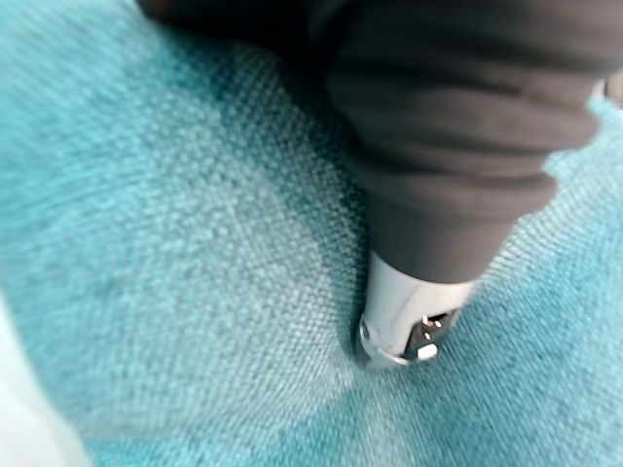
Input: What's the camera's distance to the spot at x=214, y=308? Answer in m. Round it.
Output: Approximately 0.10m.
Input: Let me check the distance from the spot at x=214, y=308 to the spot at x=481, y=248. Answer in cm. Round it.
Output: Around 9cm.
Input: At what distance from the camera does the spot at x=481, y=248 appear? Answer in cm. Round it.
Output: The depth is 8cm.
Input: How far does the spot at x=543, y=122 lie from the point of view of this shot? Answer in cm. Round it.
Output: It's roughly 6cm from the lens.
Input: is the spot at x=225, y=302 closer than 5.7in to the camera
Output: Yes.
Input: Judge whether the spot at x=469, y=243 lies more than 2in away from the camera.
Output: Yes.
